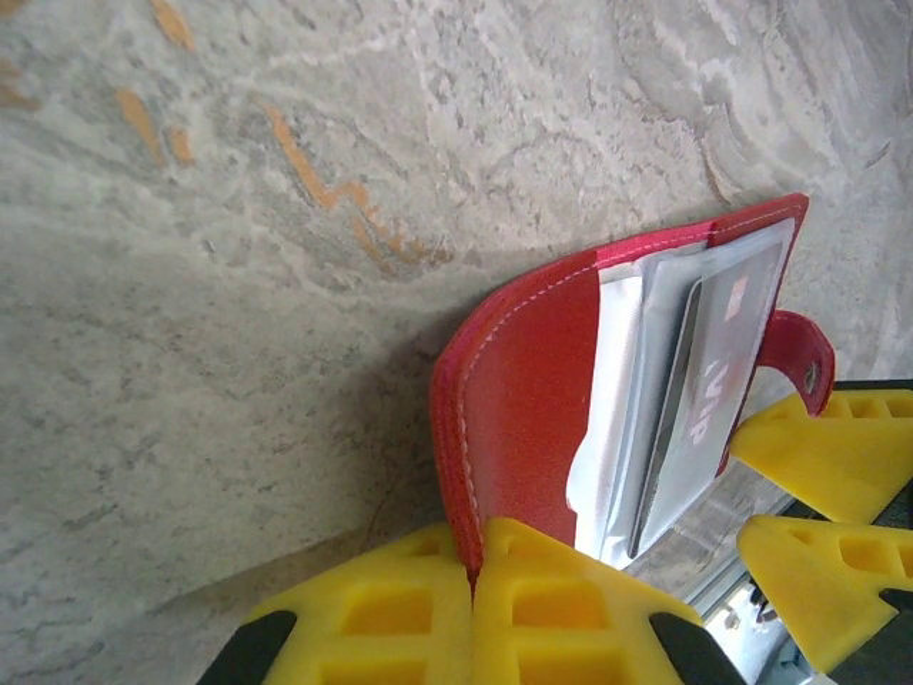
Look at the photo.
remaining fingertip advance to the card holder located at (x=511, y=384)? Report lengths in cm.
1.7

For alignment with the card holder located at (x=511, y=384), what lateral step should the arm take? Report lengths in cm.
right by 0.7

